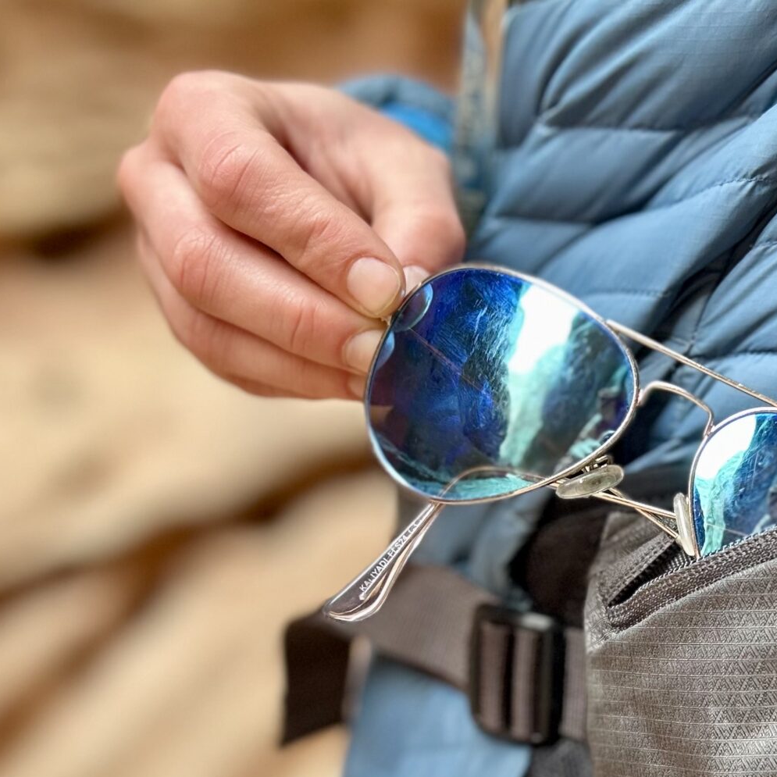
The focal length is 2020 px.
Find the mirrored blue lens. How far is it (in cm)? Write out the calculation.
Location: (493, 386)
Edge pixels: (368, 408), (630, 360)
Size in pixels = sqrt((630 - 368)^2 + (408 - 360)^2) = 266 px
Actual size: about 6.2 cm
Distance from the camera = focal length * actual size / size in pixels = 2020 * 6.2 / 266 = 47.1 cm
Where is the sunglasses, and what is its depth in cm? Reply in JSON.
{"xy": [566, 420], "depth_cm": 47.0}
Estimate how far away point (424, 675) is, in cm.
55.8
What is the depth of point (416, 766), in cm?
54.5
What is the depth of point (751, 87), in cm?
46.8
